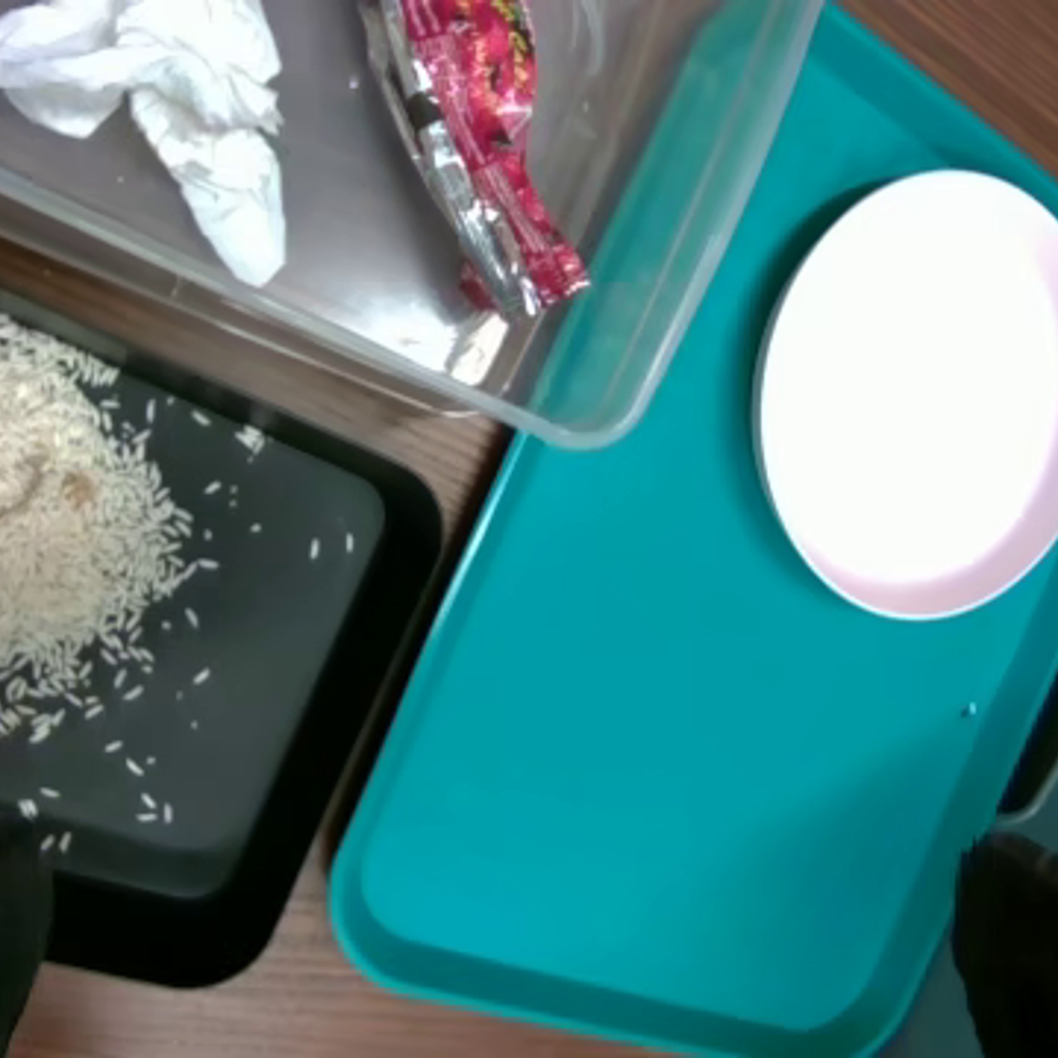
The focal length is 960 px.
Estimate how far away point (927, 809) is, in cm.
45.8
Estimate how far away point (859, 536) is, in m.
0.413
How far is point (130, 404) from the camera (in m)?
0.307
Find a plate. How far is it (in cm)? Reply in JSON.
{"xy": [936, 348], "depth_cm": 41.3}
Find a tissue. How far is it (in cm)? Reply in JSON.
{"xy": [180, 57], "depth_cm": 25.4}
